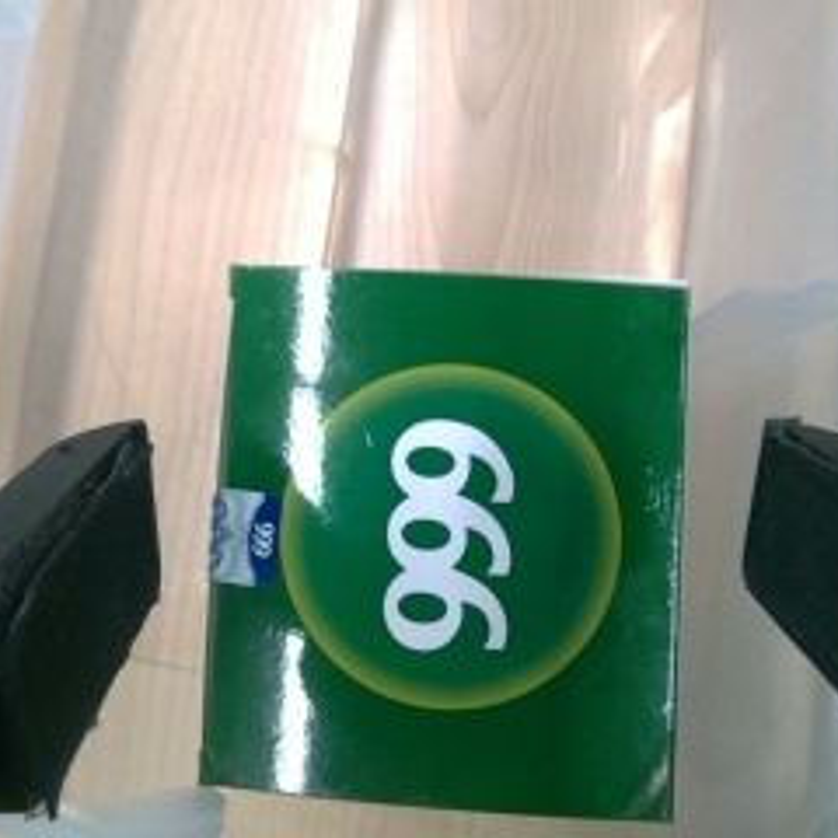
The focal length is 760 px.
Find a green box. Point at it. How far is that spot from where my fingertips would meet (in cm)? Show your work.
Where the fingertips would meet: at (438, 469), depth ≈ 11.4 cm
Green box: at (448, 577), depth ≈ 12.3 cm
Ahead = object depth - fingertip depth = 12.3 - 11.4 = 0.9 cm
Right of the fingertips ≈ 0.3 cm
Down from the fingertips ≈ 1.8 cm
Straight-line distance = √(ahead² + right² + down²) = √(0.9² + 0.3² + 1.8²) = 2.0 cm
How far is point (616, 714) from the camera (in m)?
0.120
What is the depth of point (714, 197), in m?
0.208
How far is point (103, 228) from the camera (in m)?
0.222
